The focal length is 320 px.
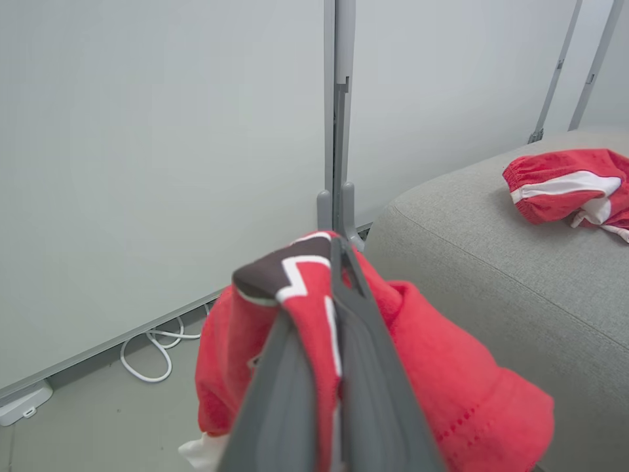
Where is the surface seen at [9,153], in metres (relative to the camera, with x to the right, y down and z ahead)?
(-0.409, -0.110, 0.434)

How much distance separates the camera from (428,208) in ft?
1.670

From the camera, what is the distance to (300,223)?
799mm

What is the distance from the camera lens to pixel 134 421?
0.595 m

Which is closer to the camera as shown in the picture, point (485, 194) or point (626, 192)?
point (626, 192)

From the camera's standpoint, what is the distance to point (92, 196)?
0.516 metres

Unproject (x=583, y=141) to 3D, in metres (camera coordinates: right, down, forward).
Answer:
(0.648, -0.226, 0.703)

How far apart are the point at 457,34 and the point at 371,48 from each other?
0.296 meters

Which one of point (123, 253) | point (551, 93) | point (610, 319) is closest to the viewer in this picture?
point (610, 319)

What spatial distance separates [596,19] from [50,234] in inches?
65.58

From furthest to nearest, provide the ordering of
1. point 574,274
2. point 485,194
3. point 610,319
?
1. point 485,194
2. point 574,274
3. point 610,319

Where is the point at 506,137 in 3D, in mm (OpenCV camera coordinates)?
(755, -386, 1185)

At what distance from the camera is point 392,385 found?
0.057 meters

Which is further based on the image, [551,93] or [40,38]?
[551,93]

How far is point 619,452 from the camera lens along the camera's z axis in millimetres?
294

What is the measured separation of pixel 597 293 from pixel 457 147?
80.3 centimetres

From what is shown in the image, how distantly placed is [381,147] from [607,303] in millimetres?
617

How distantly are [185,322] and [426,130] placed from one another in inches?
32.22

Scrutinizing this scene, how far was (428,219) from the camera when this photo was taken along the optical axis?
49.4cm

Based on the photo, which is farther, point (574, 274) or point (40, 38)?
point (40, 38)

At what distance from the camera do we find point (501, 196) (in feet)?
1.627

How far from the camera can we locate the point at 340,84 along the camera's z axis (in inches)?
26.67

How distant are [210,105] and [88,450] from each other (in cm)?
62.5
